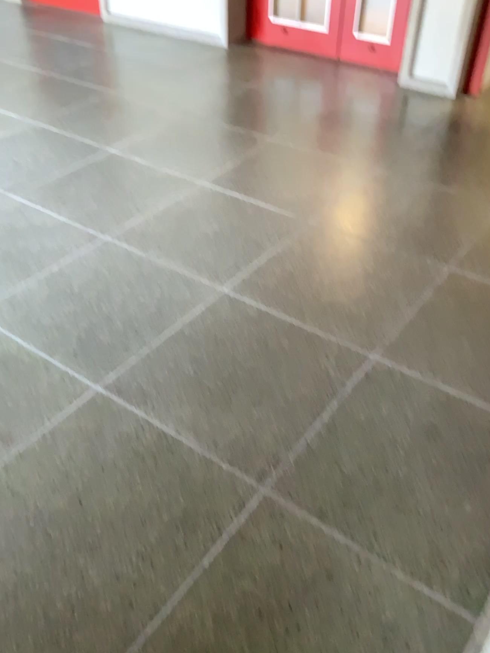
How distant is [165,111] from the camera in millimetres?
3963

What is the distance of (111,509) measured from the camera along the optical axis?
65.2 inches

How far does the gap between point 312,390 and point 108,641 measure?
0.97 m

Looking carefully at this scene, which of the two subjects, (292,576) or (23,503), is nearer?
(292,576)

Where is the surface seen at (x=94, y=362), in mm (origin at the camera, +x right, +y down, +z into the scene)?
(-530, 126, 2126)

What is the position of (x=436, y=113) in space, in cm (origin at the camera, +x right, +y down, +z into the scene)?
(131, -146, 412)

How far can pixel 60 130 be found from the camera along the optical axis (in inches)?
148

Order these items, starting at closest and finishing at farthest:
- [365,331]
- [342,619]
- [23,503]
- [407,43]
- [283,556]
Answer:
[342,619] < [283,556] < [23,503] < [365,331] < [407,43]

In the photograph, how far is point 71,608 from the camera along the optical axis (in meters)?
1.45

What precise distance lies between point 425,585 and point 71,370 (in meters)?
1.29

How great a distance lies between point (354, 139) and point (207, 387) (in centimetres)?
230

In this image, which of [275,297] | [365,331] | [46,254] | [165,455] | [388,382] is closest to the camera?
[165,455]

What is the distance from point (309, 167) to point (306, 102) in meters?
1.03

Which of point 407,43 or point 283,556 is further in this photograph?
point 407,43

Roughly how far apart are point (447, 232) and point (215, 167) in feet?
4.27

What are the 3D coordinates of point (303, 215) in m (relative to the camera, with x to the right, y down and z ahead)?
(0.28, -0.54, 2.94)

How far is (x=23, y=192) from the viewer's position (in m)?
3.09

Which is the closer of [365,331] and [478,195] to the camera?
[365,331]

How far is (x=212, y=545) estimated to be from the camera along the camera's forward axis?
1.57 metres

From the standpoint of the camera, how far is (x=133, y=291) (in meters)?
2.43

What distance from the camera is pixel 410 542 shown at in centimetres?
159

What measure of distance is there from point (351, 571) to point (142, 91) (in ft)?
12.0

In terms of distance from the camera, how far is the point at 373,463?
5.85 ft
